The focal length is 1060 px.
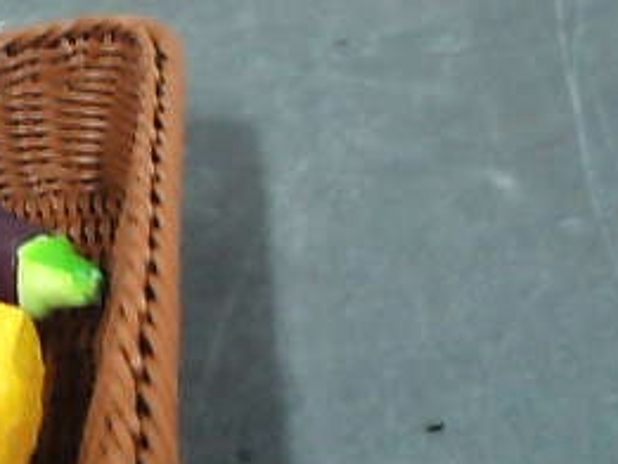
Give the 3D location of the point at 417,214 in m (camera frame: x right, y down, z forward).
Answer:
(0.037, -0.006, 0.374)

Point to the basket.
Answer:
[110, 247]

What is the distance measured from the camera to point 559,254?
347mm

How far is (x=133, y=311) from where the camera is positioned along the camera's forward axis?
251 millimetres

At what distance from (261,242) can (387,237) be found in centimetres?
4.3

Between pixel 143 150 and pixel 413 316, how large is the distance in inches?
3.79

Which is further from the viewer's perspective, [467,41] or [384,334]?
[467,41]

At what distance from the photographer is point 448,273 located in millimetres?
346

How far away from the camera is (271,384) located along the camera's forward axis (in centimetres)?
31.3

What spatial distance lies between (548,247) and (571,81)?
10.4 cm

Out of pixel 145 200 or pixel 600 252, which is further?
pixel 600 252

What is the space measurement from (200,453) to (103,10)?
0.323 m

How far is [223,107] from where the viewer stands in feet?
1.490

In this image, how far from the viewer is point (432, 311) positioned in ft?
1.090

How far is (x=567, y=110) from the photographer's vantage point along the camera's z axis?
416 mm

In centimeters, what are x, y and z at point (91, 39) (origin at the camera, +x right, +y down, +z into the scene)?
(-7.7, -6.8, 38.0)

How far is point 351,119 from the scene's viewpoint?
0.431 m

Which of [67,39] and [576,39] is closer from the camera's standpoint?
[67,39]
